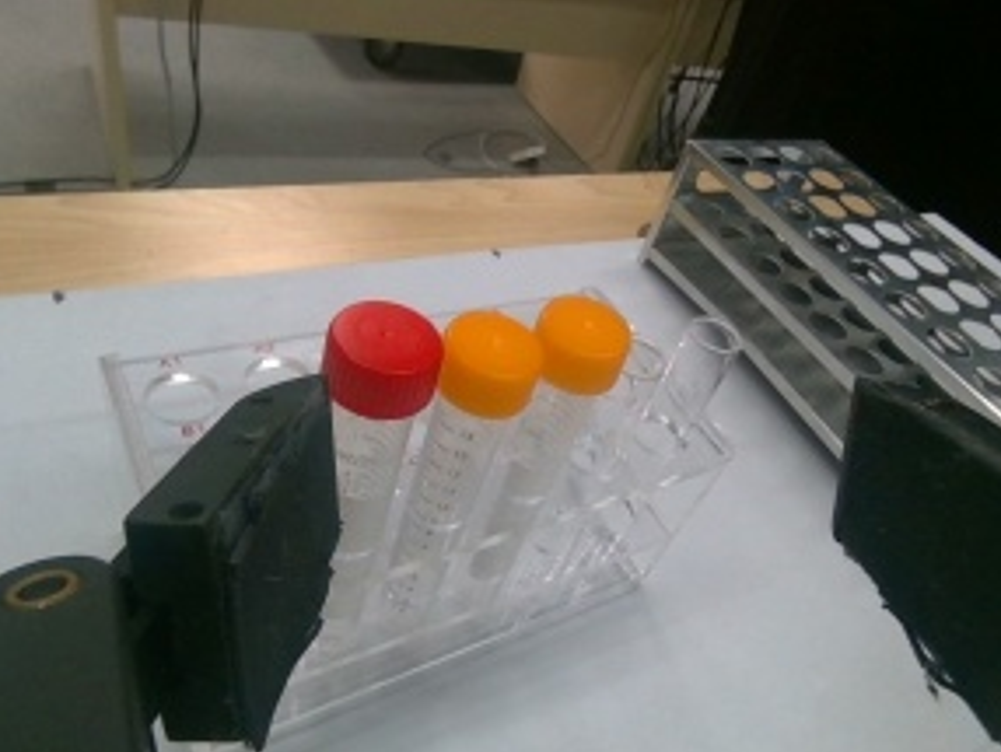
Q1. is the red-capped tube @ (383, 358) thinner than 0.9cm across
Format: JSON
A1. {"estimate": false}

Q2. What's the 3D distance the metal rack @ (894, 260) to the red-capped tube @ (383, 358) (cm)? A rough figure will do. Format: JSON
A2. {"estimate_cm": 29}

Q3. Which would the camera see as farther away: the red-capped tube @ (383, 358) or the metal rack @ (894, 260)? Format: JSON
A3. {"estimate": "metal rack"}

